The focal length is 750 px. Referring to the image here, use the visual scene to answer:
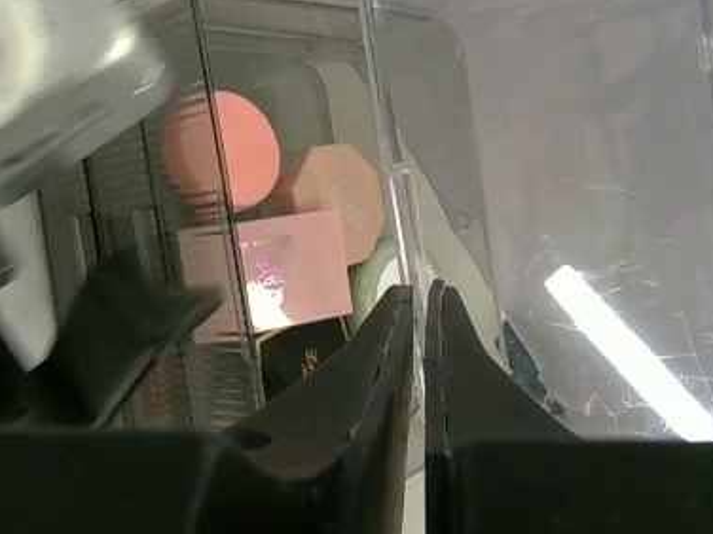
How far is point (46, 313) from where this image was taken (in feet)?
1.374

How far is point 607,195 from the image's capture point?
0.793 feet

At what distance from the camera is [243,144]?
13.14 inches

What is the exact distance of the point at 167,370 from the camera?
357mm

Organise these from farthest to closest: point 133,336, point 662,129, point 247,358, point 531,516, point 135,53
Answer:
point 247,358
point 662,129
point 133,336
point 135,53
point 531,516

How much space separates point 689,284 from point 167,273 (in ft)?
0.720

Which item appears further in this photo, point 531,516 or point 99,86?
point 99,86

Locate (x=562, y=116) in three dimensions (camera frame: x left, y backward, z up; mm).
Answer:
(-71, -247, 52)

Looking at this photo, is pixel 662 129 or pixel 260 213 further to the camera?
pixel 260 213

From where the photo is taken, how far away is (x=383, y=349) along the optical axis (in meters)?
0.105

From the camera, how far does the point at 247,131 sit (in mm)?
335

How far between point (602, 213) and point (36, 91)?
182 millimetres

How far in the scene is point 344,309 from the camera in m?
0.366

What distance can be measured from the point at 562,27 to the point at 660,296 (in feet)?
0.319

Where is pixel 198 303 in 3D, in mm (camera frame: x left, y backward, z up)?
(50, -247, -11)

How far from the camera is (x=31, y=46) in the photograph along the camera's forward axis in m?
0.116

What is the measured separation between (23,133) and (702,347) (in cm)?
20.5

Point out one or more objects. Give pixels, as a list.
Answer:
- clear box (605, 129)
